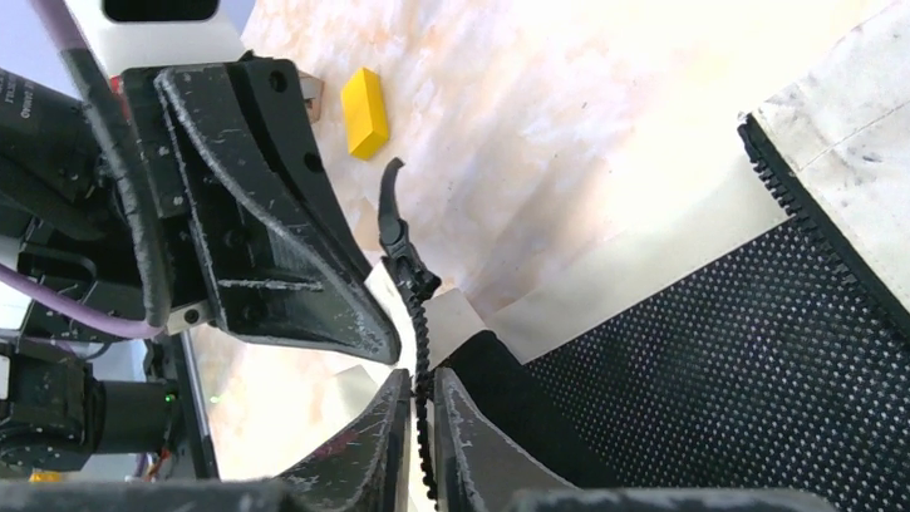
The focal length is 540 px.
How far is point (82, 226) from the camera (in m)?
0.254
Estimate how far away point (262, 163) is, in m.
0.193
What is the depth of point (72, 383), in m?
0.411
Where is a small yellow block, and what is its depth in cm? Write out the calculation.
Location: (362, 93)
Endpoints: (359, 70), (371, 157)
Apparent span = √((371 − 359)² + (157 − 70)²) = 88 px
True span ≈ 5.6 cm
Distance from the camera = focal length × true span / apparent span = 540 × 5.6 / 88 = 34.4 cm
